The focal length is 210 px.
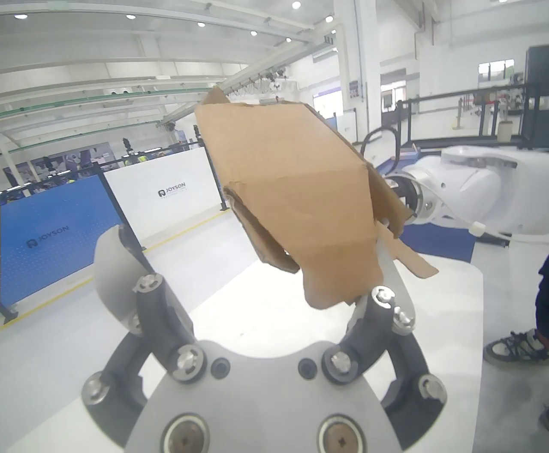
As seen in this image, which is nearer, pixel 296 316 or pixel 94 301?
pixel 296 316

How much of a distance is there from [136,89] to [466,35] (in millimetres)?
8454

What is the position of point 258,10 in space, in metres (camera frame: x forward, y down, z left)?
(4.339, -4.874, 0.188)

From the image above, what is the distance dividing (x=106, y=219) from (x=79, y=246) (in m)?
0.44

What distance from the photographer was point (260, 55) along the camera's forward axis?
20.105 ft

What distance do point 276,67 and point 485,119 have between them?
536.6 cm

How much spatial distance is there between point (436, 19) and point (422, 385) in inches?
327.87

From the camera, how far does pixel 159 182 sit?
2864mm

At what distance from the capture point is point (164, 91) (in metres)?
5.48

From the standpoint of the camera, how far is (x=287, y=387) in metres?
0.06

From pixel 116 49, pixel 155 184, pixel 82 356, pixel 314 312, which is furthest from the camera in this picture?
pixel 116 49

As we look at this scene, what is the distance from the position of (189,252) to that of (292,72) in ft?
21.61

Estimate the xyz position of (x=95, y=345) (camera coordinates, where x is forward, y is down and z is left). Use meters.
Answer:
(1.489, 0.913, 1.318)

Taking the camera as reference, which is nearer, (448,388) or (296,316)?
(448,388)

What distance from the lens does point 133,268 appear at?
0.08m

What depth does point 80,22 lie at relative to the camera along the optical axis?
10.577ft

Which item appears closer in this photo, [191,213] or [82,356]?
[82,356]

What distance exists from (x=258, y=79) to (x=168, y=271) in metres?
6.43

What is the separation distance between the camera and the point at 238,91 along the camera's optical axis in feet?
20.78

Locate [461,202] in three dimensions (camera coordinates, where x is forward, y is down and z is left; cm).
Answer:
(24.2, -3.0, -24.2)

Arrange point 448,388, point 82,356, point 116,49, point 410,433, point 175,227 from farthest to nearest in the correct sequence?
1. point 116,49
2. point 175,227
3. point 82,356
4. point 448,388
5. point 410,433

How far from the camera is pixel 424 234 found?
66.9 cm

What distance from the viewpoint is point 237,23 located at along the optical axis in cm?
431.5
